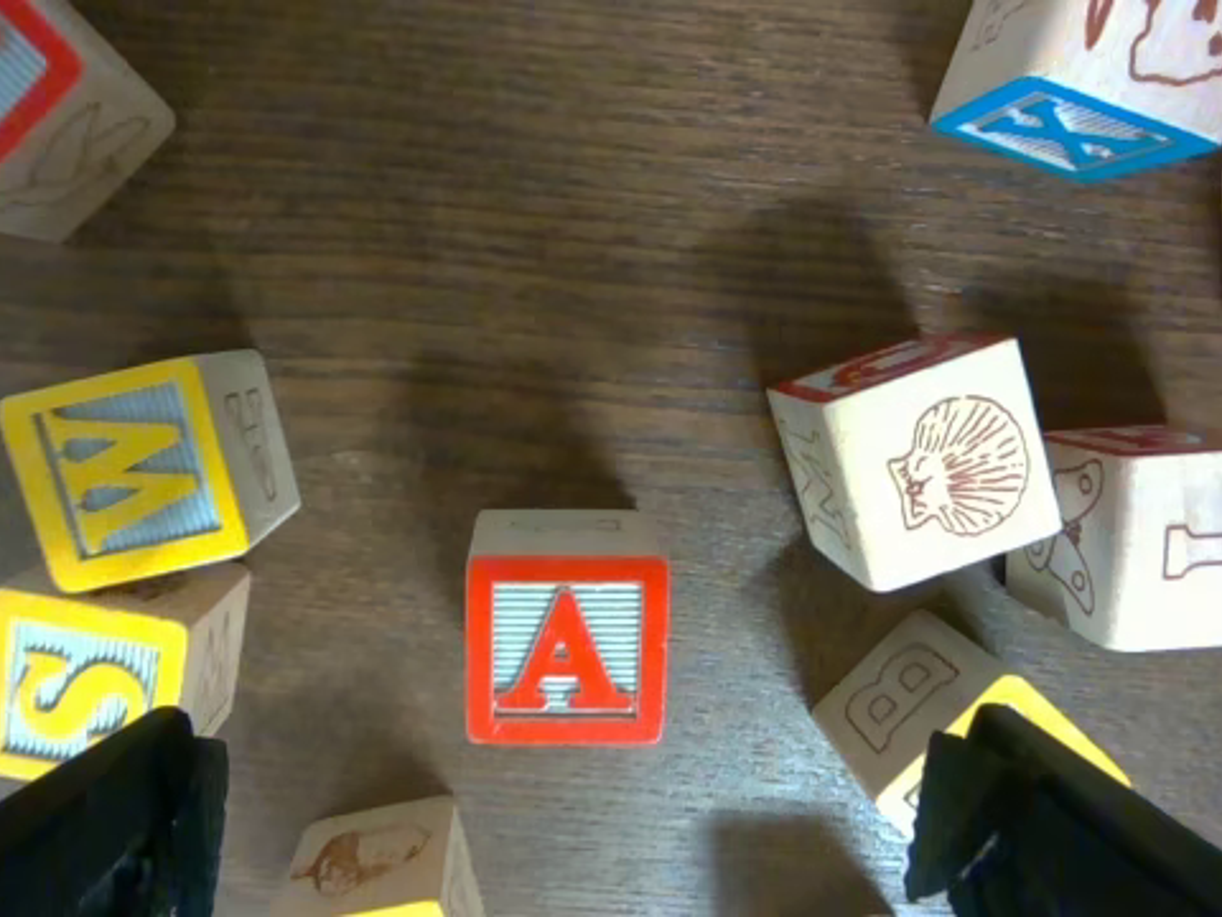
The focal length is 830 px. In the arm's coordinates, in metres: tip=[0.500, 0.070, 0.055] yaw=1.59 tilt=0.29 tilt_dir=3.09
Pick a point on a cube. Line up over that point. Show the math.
Cube: at (1172, 571)
Where the gripper would land: (523, 660)
Error right in the picture ≈ 0.099 m
Error up in the picture ≈ 0.013 m
Picture right, in the arm's axes = (cos(yaw), sin(yaw)) = (cos(1.59), sin(1.59)) = (-0.019, 1.000)
Picture up, in the arm's axes = (-sin(yaw), cos(yaw)) = (-1.000, -0.019)
Move = error right × picture right + error up × picture up = 0.099 × (-0.019, 1.000) + 0.013 × (-1.000, -0.019) = (-0.015, 0.099) m
New position = tip + move = (0.500, 0.070) + (-0.015, 0.099) = (0.485, 0.169) m
Distance to move = √((-0.015)² + 0.099²) = 0.100 m
Lined up before moving (within 0.02 m)? 0.100 ≥ 0.02, so no
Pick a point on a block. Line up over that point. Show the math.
Block: at (146, 447)
Where the gripper would land: (523, 660)
Error right in the picture ≈ -0.054 m
Error up in the picture ≈ 0.032 m
Picture right, in the arm's axes = (cos(yaw), sin(yaw)) = (cos(1.59), sin(1.59)) = (-0.019, 1.000)
Picture up, in the arm's axes = (-sin(yaw), cos(yaw)) = (-1.000, -0.019)
Move = error right × picture right + error up × picture up = -0.054 × (-0.019, 1.000) + 0.032 × (-1.000, -0.019) = (-0.031, -0.055) m
New position = tip + move = (0.500, 0.070) + (-0.031, -0.055) = (0.469, 0.015) m
Distance to move = √((-0.031)² + (-0.055)²) = 0.063 m
Lined up before moving (within 0.02 m)? 0.063 ≥ 0.02, so no
